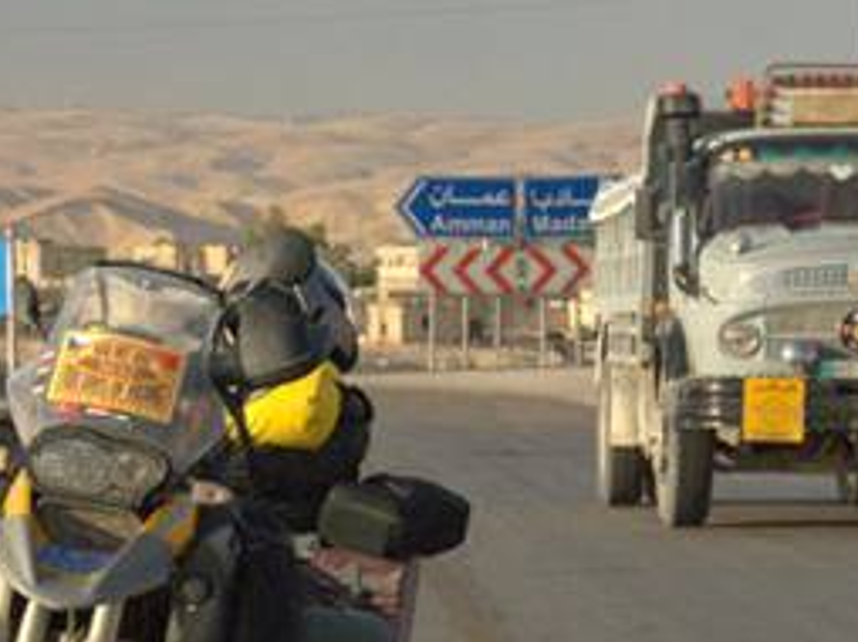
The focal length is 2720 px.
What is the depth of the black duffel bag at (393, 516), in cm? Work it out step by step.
Endpoints: (323, 502), (469, 528)
Physical size ≈ 34.7 cm
Apparent size = √((469 − 323)² + (528 − 502)²) = 148 px
Depth = focal length × physical size / apparent size = 2720 × 34.7 / 148 = 637.7 cm
